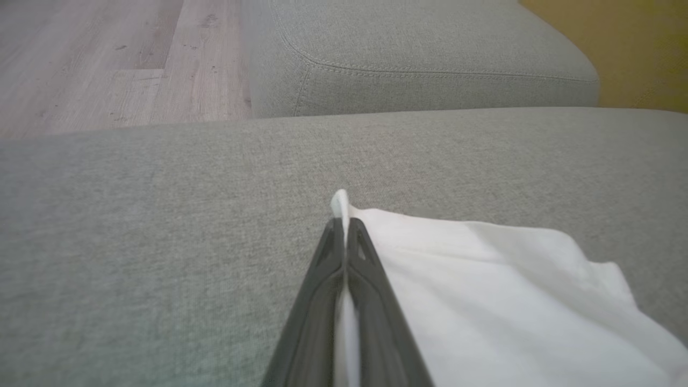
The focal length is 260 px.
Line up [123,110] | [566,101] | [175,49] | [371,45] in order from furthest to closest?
1. [175,49]
2. [123,110]
3. [566,101]
4. [371,45]

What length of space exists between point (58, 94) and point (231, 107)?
448mm

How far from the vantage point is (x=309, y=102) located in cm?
29.8

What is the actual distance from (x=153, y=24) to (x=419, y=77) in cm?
112.2

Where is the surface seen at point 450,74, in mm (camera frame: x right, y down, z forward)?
(129, -160, 317)

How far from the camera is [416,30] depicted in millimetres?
321

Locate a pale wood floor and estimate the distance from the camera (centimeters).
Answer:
[107,54], 77.8 centimeters

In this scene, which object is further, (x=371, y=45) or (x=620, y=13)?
(x=620, y=13)

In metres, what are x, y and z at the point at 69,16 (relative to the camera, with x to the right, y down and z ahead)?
(-1.012, -0.698, 0.885)

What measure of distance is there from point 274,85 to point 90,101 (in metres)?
0.677

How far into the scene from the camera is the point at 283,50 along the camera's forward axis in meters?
0.301

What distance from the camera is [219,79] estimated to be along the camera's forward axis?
780mm

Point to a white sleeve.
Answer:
(483,279)

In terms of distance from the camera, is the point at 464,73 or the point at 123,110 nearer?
the point at 464,73

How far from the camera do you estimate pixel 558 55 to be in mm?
384

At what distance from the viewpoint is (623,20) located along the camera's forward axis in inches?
16.33

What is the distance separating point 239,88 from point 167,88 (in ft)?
0.635

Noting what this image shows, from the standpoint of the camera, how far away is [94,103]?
64.6 centimetres

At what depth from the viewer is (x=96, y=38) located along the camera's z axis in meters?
0.819
